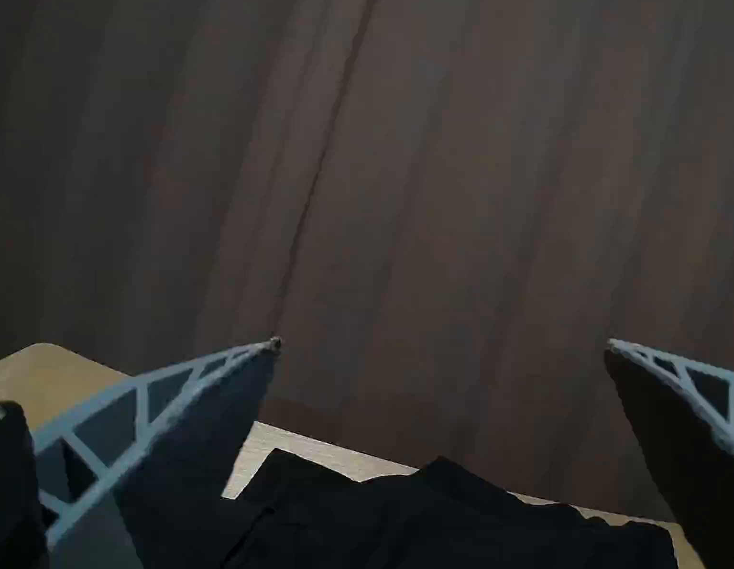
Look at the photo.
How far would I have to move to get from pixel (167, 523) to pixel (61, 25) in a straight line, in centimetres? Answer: ~122.2 centimeters
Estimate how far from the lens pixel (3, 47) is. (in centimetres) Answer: ~96.7 centimeters
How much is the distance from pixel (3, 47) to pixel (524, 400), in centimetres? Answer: ~142.6 centimeters
